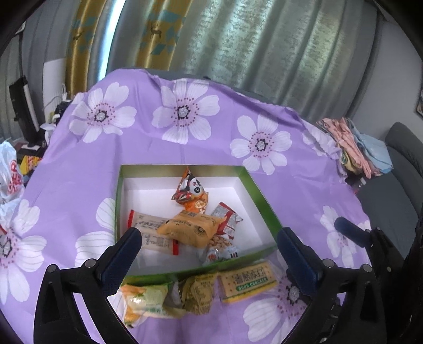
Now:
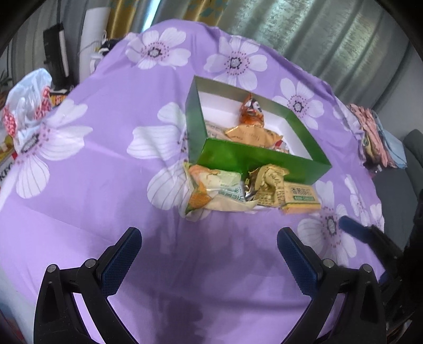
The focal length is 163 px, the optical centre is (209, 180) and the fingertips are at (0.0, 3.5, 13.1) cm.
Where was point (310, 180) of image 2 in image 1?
[264, 255]
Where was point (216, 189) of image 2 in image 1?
[142, 310]
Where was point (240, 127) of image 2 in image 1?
[171, 225]
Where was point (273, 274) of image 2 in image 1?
out of view
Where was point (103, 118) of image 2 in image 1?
[52, 227]
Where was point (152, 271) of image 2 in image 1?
out of view
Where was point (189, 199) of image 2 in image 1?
[125, 314]
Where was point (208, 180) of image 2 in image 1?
[134, 303]
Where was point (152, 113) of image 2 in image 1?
[92, 213]
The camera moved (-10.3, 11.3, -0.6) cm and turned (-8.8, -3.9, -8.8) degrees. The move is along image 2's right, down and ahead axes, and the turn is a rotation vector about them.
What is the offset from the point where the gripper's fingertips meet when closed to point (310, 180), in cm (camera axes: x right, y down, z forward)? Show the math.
Match in image 1: (264, 255)
Lens distortion: too large to triangulate
Estimated depth ≈ 28.8 cm
Right of the camera ≈ 20.5 cm
Down from the camera ≈ -0.1 cm
From the fingertips = (right, down, depth) − fingertips = (20.5, -0.1, 28.8) − (0.0, 3.5, 13.1) = (20.5, -3.6, 15.7) cm
Between the fingers? no
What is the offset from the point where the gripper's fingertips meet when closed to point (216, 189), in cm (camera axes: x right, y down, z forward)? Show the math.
Match in image 1: (142, 310)
Lens distortion: too large to triangulate
Estimated depth ≈ 17.4 cm
Right of the camera = (x − centre x) × depth / focal length = (216 − 209) × 17.4 / 163 = 0.7 cm
Down from the camera = (y − centre y) × depth / focal length = (189 − 180) × 17.4 / 163 = 1.0 cm
From the fingertips = (right, down, depth) − fingertips = (0.7, 1.0, 17.4) − (0.0, 3.5, 13.1) = (0.7, -2.5, 4.3) cm
Between the fingers? no
